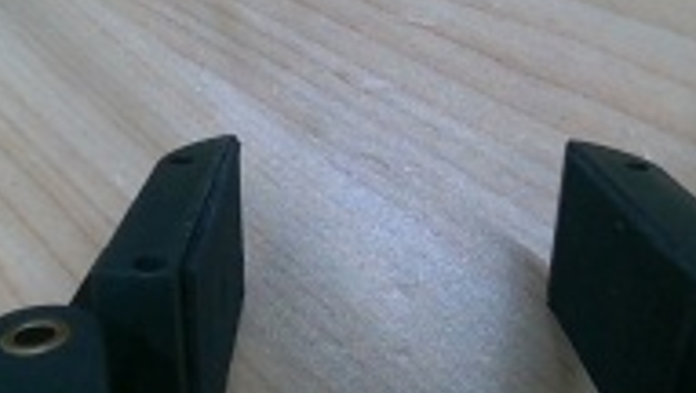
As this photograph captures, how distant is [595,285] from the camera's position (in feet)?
0.28

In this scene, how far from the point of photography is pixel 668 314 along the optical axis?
0.235ft

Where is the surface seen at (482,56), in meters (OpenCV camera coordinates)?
(0.022, -0.023, 0.130)

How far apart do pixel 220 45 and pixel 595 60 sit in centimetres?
6.2

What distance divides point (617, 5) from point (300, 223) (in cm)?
6.8

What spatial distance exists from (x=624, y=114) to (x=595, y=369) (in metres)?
0.05

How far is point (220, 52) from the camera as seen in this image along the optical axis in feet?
0.42

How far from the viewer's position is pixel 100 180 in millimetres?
118

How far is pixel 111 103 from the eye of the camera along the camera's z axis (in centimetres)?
12.4

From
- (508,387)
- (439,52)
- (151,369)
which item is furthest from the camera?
(439,52)

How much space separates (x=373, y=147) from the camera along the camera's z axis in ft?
0.40

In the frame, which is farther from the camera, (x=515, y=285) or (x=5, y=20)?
(x=5, y=20)

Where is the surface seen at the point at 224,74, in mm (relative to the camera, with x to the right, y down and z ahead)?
(-20, -20, 127)

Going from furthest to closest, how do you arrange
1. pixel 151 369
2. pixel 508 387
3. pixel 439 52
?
pixel 439 52 → pixel 508 387 → pixel 151 369

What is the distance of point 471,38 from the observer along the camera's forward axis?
0.433 ft

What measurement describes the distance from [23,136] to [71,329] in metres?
0.07

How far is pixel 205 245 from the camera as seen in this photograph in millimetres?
75

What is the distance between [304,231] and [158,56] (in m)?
0.04

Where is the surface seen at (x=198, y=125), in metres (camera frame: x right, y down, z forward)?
(-0.023, -0.011, 0.123)

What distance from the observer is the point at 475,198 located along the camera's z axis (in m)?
0.12

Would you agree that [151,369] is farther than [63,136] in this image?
No

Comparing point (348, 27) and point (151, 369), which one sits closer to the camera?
point (151, 369)

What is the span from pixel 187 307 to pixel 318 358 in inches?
1.55
